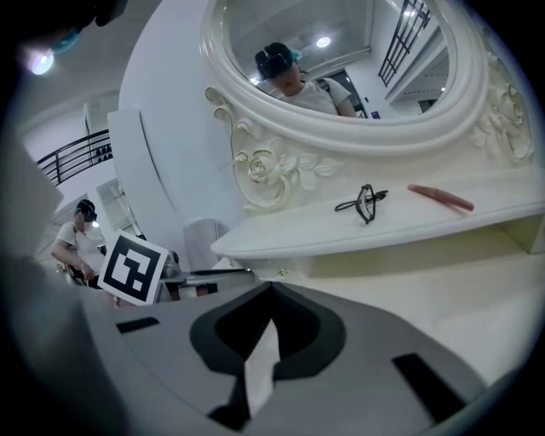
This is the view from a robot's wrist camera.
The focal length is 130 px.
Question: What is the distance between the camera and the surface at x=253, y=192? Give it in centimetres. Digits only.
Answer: 28.4

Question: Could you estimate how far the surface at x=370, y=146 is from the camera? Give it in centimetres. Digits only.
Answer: 13.6

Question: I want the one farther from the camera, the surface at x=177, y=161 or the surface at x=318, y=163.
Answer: surface at x=177, y=161

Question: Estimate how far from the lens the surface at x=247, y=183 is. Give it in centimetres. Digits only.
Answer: 28.0

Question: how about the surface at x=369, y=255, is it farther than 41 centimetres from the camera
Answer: No

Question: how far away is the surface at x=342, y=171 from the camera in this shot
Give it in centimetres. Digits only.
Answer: 18.2

